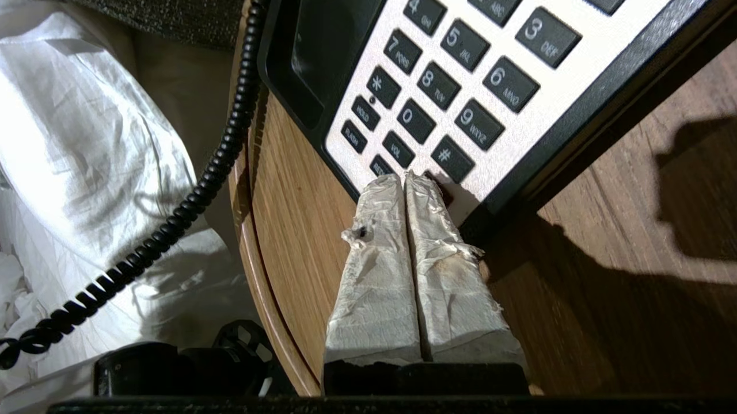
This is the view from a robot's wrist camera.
length of the keypad at (x=546, y=36) (mm) ... 14
Euclidean distance the keypad at (x=546, y=36) to the white bedsheet at (x=95, y=164) (mm) ... 453
the white bedsheet range from camera (mm) ... 395
